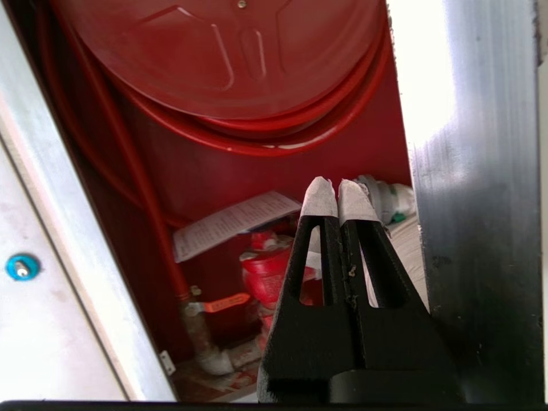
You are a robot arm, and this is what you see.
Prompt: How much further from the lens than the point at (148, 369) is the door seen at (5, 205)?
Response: 117 mm

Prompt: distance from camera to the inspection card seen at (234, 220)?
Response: 592 mm

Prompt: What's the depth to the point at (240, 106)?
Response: 499 mm

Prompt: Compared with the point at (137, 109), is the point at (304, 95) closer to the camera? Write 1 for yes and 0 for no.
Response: 1

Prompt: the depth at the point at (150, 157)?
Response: 630 mm

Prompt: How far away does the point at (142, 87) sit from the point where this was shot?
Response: 479 mm

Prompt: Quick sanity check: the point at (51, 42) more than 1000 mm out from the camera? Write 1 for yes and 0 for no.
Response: 0

